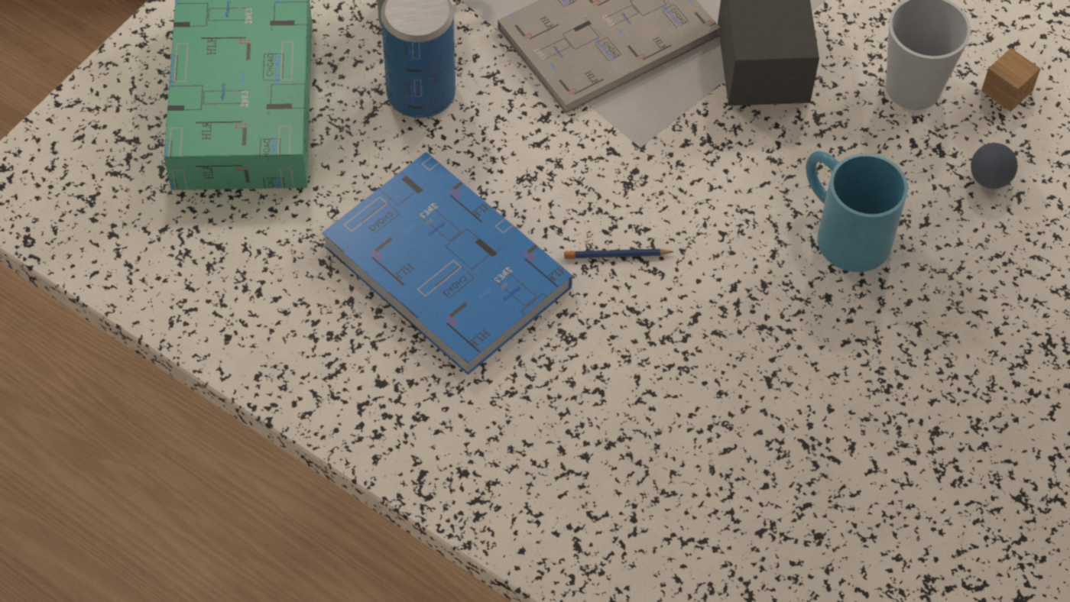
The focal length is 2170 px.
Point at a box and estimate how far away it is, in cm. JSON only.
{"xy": [768, 51], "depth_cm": 200.8}
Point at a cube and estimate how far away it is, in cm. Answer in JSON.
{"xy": [1010, 79], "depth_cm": 203.8}
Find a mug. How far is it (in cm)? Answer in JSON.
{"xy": [862, 193], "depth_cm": 197.1}
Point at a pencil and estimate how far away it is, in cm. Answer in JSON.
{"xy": [614, 253], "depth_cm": 196.2}
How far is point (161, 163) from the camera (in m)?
2.014
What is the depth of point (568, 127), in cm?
204.5
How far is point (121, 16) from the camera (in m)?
3.245
